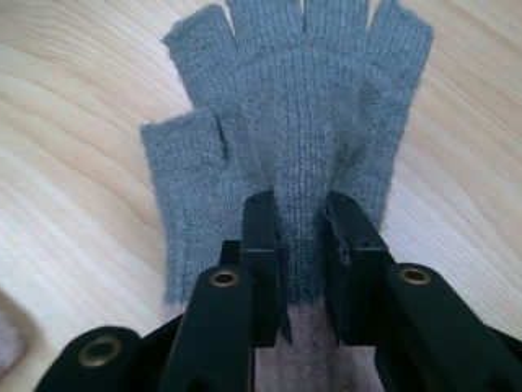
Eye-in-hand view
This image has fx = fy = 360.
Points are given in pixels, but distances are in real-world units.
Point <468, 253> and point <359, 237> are 0.140m apart.
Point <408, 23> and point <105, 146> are 0.157m apart.
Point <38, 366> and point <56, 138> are 0.115m apart.
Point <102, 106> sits 0.199m from the camera.
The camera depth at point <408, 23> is 0.119m.
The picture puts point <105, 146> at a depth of 0.193m.
